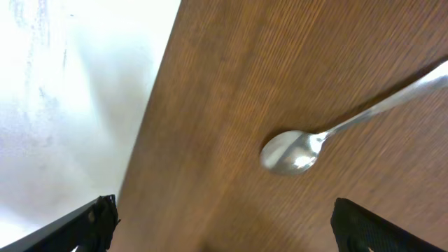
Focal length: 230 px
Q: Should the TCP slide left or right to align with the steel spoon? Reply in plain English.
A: The answer is right.
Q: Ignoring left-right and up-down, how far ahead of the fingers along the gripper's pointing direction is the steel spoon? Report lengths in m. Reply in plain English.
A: 0.121 metres in the pointing direction.
